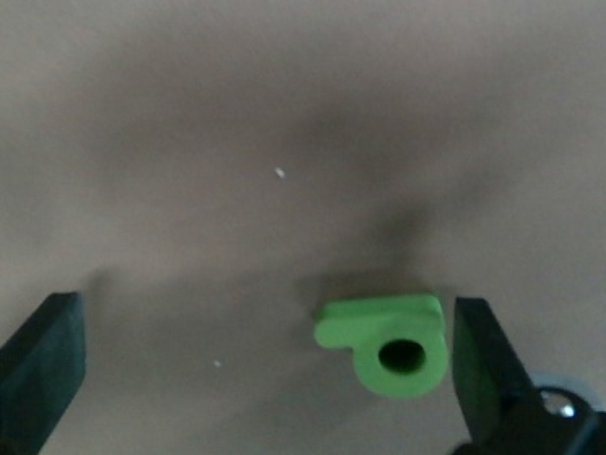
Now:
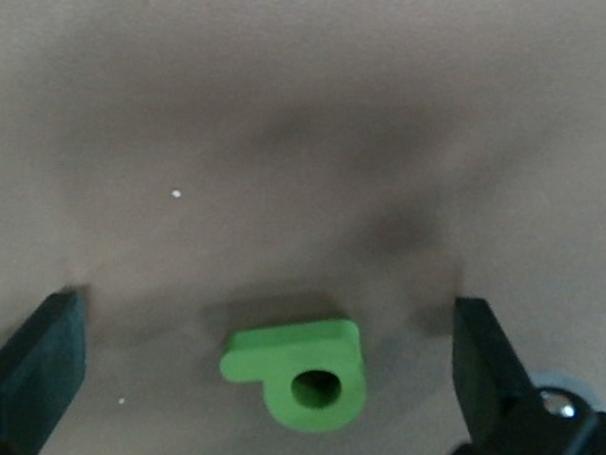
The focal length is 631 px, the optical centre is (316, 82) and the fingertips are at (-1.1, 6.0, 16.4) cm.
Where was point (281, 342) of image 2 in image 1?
[369, 312]
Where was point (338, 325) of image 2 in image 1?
[421, 299]
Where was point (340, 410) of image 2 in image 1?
[424, 377]
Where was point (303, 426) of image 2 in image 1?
[389, 391]
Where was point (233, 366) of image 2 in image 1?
[325, 333]
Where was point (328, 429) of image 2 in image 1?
[413, 395]
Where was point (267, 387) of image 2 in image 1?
[356, 354]
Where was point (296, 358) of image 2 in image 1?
[383, 328]
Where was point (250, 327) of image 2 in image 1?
[340, 298]
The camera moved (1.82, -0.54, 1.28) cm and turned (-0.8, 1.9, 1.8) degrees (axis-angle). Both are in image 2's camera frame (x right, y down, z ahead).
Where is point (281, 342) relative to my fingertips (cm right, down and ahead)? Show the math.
In image 1: (369, 312)
Lens distortion: small
Without the rotation = (369, 312) rotated by (0.8, -1.9, -1.8) degrees = (355, 300)
Parallax in x = 355 - 281 = 74 px
Pixels from centre = 355 - 316 = 39 px
Depth = (focal length · move right - pixels from centre · move ahead) / parallax = (631 · 1.82 - 39 · 1.28) / 74 = (1148.42 - 49.92) / 74 = 1098.5 / 74 = 14.8 cm
Right of the camera = (x - centre x) · depth / focal length = (281 - 316) · 14.8 / 631 = -0.8 cm
Down from the camera = (y - centre y) · depth / focal length = (342 - 82) · 14.8 / 631 = 6.1 cm
From the fingertips = (right, down, depth) - fingertips = (-0.8, 6.1, 14.8) - (-1.1, 6.0, 16.4) = (0.3, 0.1, -1.6) cm
Is that point where the fingertips would close? yes
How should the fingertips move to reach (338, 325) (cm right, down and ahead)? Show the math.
In image 1: (421, 299)
Lens distortion: small
Without the rotation = (421, 299) rotated by (0.8, -1.9, -1.8) degrees = (406, 285)
Parallax in x = 406 - 338 = 68 px
Pixels from centre = 406 - 316 = 90 px
Depth = (focal length · move right - pixels from centre · move ahead) / parallax = (631 · 1.82 - 90 · 1.28) / 68 = (1148.42 - 115.2) / 68 = 1033.22 / 68 = 15.2 cm
Right of the camera = (x - centre x) · depth / focal length = (338 - 316) · 15.2 / 631 = 0.5 cm
Down from the camera = (y - centre y) · depth / focal length = (325 - 82) · 15.2 / 631 = 5.9 cm
From the fingertips = (right, down, depth) - fingertips = (0.5, 5.9, 15.2) - (-1.1, 6.0, 16.4) = (1.6, -0.1, -1.2) cm
Is that point where the fingertips would close? yes
